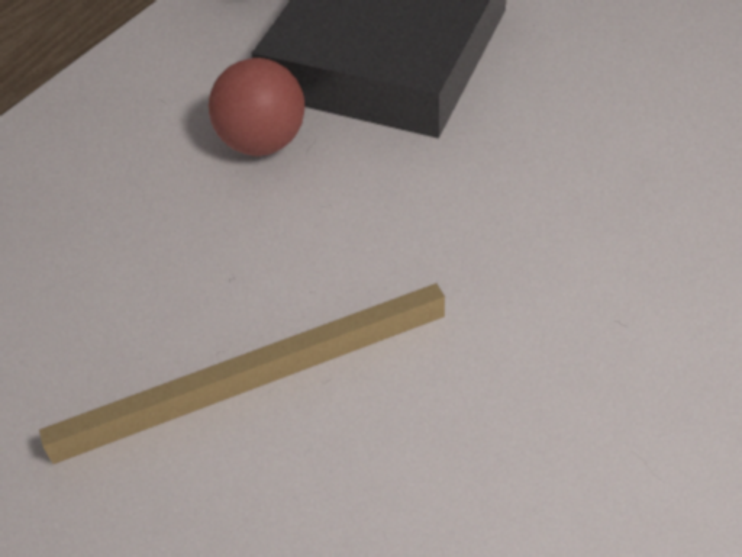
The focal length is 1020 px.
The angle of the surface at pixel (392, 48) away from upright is 90°.
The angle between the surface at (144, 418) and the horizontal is 89°.
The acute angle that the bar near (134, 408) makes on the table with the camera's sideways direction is 23°.
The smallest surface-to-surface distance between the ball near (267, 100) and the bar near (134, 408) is 130 mm.
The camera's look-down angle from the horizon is 50°.
